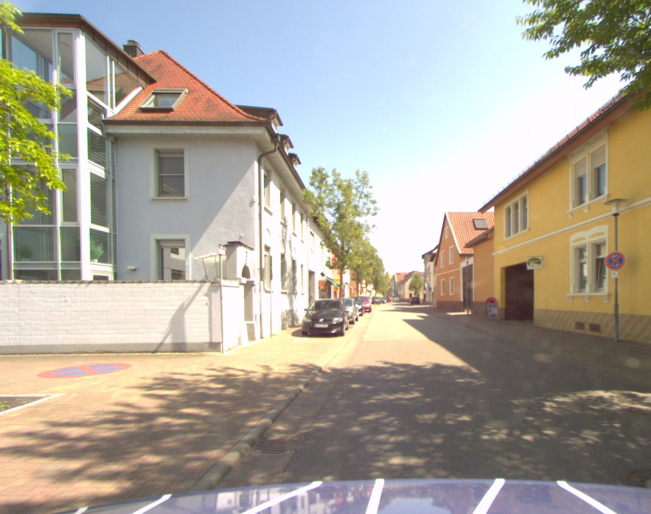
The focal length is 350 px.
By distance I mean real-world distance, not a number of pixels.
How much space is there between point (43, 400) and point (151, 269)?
7.38 metres

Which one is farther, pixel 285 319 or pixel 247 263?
pixel 285 319

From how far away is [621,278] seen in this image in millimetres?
10111

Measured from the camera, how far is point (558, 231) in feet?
45.8

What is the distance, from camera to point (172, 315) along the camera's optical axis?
10.1 meters

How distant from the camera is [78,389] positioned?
684cm

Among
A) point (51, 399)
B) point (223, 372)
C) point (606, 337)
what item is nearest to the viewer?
point (51, 399)

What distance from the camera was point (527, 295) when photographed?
20.2 m

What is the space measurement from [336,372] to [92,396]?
14.9 ft

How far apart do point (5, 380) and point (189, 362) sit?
10.5ft

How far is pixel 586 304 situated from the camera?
1182 cm

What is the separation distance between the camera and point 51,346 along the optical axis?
10305mm

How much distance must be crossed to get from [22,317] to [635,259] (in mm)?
17258

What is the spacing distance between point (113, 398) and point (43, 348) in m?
5.60

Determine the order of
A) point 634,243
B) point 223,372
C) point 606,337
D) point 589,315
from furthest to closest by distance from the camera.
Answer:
1. point 589,315
2. point 606,337
3. point 634,243
4. point 223,372

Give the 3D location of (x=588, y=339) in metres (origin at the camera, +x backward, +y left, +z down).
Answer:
(-10.44, -8.81, 2.68)

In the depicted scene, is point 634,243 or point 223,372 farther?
point 634,243

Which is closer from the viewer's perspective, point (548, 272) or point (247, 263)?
point (247, 263)

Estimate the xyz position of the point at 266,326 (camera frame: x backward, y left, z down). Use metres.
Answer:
(-13.62, 2.15, 2.65)

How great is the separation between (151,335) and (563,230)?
49.7 ft

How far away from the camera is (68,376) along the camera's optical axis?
8039mm

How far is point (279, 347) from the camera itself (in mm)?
11779

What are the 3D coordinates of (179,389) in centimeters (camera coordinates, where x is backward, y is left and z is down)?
(-662, 256, 240)
